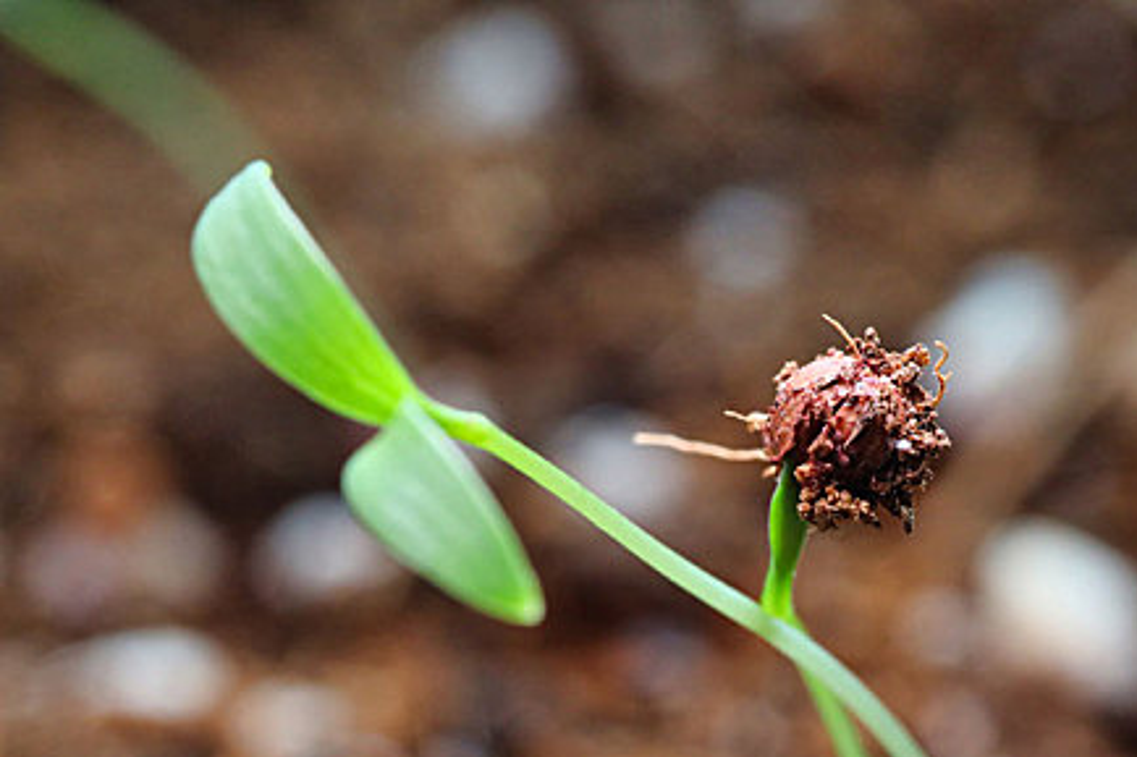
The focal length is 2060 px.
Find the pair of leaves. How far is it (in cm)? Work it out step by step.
Location: (360, 388)
Endpoints: (218, 195), (517, 619)
Span in the image = √((517 − 218)² + (619 − 195)²) = 519 px
True span ≈ 1.9 cm
Depth = focal length × true span ÷ span in the image = 2060 × 1.9 ÷ 519 = 7.5 cm
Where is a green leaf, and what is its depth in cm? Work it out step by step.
Location: (292, 302)
Endpoints: (213, 197), (383, 420)
Span in the image = √((383 − 213)² + (420 − 197)²) = 280 px
True span ≈ 1.0 cm
Depth = focal length × true span ÷ span in the image = 2060 × 1.0 ÷ 280 = 7.4 cm
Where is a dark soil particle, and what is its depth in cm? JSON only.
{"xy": [855, 430], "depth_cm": 7.8}
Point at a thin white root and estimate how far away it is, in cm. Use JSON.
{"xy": [698, 446], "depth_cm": 8.2}
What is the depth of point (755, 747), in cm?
12.3
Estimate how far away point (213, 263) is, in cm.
7.5
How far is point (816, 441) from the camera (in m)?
0.079
